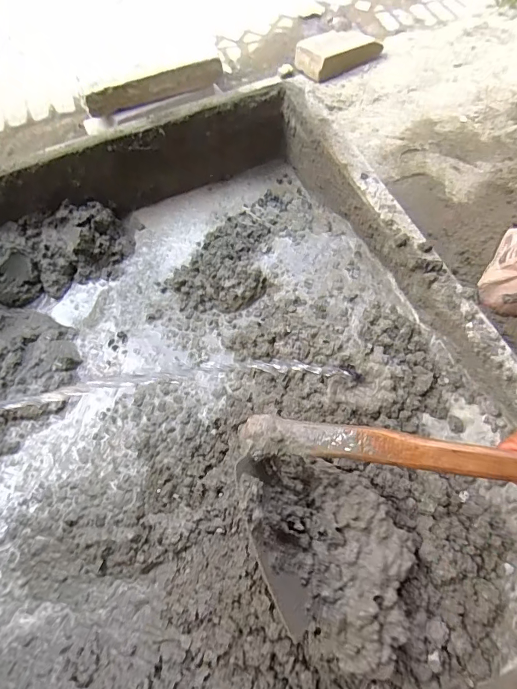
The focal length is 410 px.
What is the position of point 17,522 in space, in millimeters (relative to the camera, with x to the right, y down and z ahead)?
(-493, 364, 833)

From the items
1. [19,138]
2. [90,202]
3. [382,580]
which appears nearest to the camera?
[382,580]

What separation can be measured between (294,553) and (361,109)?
1.770 metres

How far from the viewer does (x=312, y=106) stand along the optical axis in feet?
3.390

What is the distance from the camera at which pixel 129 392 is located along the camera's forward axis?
0.929 m

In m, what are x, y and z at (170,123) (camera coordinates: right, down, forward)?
(-0.228, -0.571, 1.045)

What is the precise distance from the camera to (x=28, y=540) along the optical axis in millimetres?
820

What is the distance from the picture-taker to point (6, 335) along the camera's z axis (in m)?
0.955

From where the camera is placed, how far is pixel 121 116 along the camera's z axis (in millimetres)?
1635

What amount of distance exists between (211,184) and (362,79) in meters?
1.119

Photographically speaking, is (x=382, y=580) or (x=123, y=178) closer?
(x=382, y=580)

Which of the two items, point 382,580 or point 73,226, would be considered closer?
point 382,580

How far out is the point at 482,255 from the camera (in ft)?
4.083

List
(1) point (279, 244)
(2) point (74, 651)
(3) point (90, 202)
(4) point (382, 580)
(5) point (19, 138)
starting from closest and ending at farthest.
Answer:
(4) point (382, 580), (2) point (74, 651), (1) point (279, 244), (3) point (90, 202), (5) point (19, 138)

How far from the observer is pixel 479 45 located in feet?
6.192

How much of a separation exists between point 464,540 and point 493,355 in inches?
12.22

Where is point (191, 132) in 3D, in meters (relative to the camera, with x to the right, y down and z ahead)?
(-0.181, -0.567, 1.084)

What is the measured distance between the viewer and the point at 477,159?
1411mm

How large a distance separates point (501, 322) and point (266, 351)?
0.648 metres

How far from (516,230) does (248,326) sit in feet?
2.911

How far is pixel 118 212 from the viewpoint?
3.878 feet

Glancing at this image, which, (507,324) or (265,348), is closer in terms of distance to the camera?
(265,348)

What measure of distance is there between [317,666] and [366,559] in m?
0.198
